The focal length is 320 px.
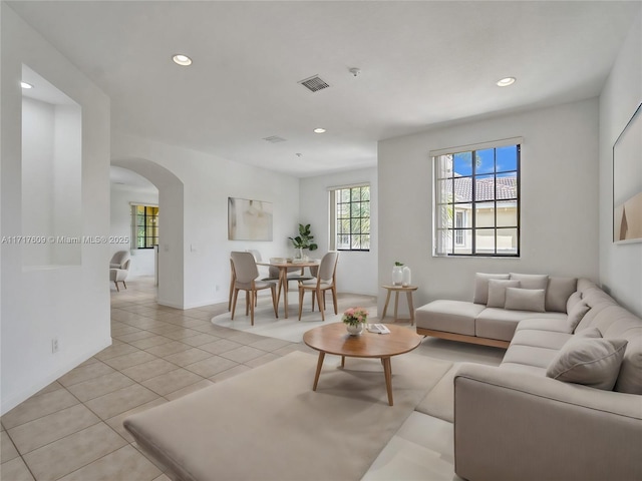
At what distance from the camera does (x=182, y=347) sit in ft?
11.5

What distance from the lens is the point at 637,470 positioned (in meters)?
1.14

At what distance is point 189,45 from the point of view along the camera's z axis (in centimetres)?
259

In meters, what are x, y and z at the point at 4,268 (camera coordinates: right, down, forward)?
(-2.12, 0.18, 2.15)

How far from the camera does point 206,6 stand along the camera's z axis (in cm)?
215

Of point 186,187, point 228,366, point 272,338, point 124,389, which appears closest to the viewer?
point 124,389

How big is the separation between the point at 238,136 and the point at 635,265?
4.70 m

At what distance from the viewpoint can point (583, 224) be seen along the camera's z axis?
141 inches

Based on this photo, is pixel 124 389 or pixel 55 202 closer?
pixel 124 389

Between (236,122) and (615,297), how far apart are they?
449cm

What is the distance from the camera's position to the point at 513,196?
13.4 feet

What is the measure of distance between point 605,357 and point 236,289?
4376 mm

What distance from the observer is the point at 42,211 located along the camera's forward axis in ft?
9.96

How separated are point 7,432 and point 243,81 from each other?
3.21 m

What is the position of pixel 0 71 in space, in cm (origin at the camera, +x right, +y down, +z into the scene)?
(-212, -112, 213)

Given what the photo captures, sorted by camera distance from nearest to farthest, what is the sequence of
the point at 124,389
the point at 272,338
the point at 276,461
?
the point at 276,461, the point at 124,389, the point at 272,338

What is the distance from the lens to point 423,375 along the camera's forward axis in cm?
274

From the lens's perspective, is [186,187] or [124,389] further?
[186,187]

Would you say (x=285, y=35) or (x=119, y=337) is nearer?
(x=285, y=35)

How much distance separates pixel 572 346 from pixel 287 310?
412cm

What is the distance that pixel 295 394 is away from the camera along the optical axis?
2.37m

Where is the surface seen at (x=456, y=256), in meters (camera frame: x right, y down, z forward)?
(1.85, 0.21, 4.39)

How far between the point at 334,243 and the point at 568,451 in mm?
6377
